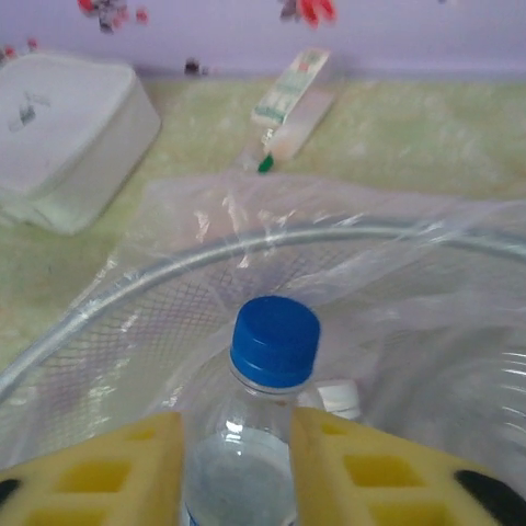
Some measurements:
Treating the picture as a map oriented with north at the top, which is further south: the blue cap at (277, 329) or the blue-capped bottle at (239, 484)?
the blue-capped bottle

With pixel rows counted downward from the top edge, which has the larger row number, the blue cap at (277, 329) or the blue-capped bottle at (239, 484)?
the blue-capped bottle

